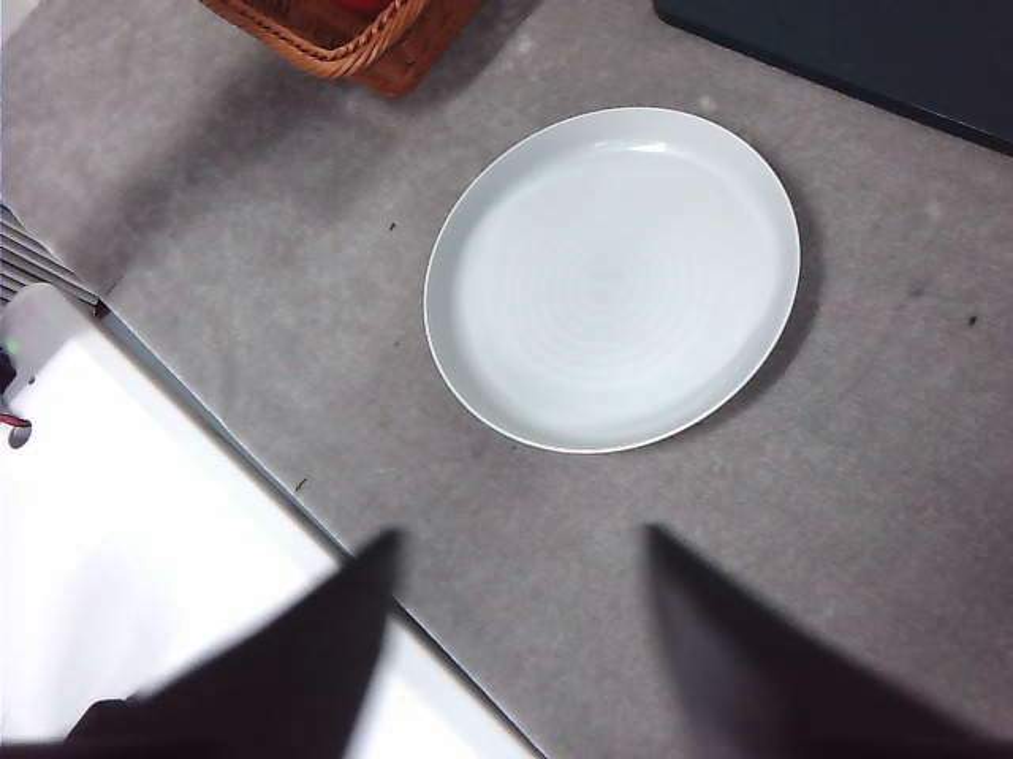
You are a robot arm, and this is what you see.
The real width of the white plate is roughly 0.184 m.
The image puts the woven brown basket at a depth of 0.425 m.
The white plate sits 0.360 m from the camera.
